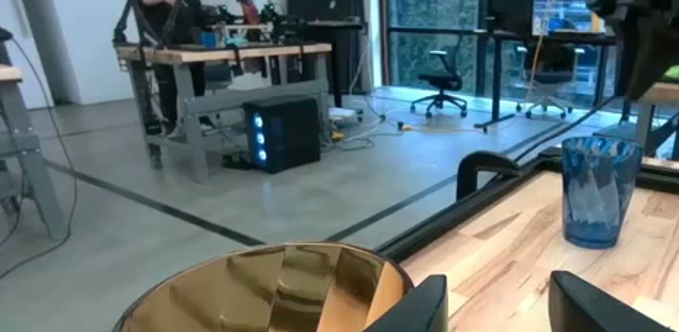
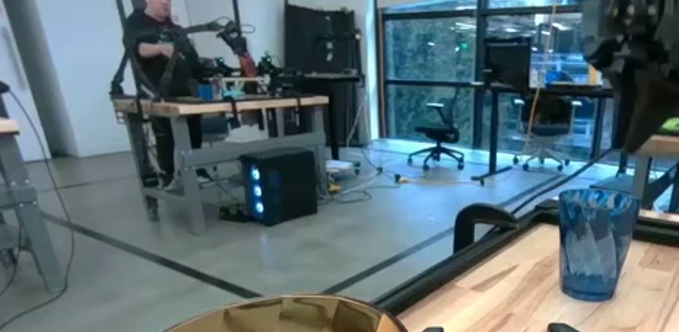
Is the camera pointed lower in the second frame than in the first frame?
no

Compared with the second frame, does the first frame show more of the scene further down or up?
down

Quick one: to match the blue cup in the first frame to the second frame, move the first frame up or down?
down

